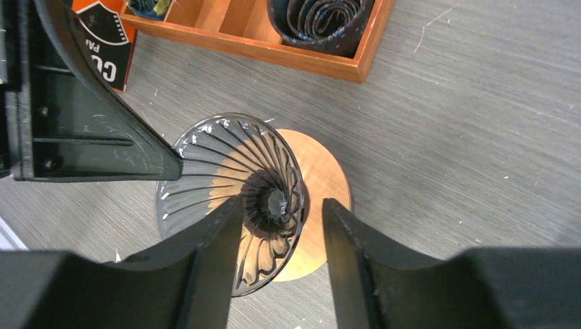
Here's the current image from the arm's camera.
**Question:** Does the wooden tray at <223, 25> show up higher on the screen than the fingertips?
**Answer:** yes

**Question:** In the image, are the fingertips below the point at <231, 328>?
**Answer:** no

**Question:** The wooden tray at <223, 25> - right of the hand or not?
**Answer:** no

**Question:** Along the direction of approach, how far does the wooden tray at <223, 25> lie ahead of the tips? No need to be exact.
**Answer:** 27 cm

